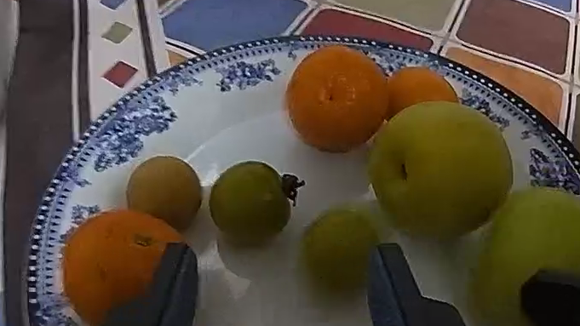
Determine whether the large green apple at (545, 263) or the blue-and-white plate is closer to the camera.
=> the large green apple
Give your best guess for how wide the yellow-green apple at (442, 167) is. Round it.
=> 0.05 m
How far does the small green fruit lie from the point of view of this shot? Round it.
=> 0.16 m
